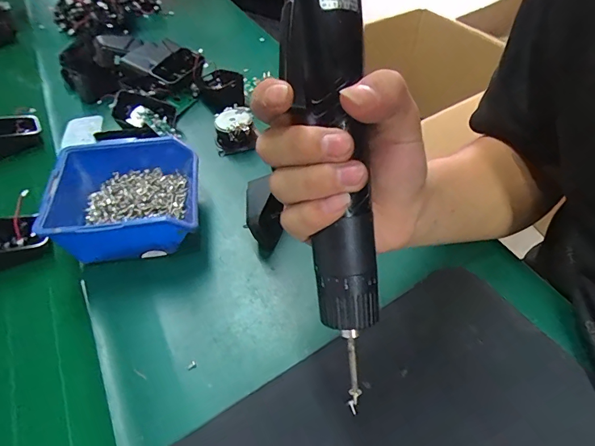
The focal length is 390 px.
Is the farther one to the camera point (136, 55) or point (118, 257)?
point (136, 55)

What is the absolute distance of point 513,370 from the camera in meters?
0.282

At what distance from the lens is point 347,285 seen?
207 millimetres

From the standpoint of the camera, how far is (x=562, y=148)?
0.287 metres

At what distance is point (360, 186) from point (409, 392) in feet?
0.547

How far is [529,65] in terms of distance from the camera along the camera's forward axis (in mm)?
289

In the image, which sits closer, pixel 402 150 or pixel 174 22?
pixel 402 150

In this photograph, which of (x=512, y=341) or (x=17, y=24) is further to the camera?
(x=17, y=24)

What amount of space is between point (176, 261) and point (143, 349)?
0.085 metres

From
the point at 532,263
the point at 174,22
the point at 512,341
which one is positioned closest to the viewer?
the point at 512,341

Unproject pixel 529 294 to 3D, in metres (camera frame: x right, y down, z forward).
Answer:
(0.191, 0.059, 0.325)

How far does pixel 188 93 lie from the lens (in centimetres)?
51.9

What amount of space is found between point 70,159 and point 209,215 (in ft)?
0.453

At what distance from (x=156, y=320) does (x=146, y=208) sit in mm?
105

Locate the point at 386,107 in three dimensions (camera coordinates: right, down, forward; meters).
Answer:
(0.042, -0.054, 0.184)

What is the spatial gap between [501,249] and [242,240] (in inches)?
9.27

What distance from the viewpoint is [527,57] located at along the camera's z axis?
292 millimetres

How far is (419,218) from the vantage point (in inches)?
9.65

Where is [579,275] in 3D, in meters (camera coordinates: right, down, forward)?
(0.218, 0.041, 0.304)

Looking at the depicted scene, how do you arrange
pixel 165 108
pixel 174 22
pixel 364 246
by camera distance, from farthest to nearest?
1. pixel 174 22
2. pixel 165 108
3. pixel 364 246

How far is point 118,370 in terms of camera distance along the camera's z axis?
0.955 ft

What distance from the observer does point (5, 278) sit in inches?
14.71

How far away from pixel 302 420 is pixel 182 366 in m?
0.098
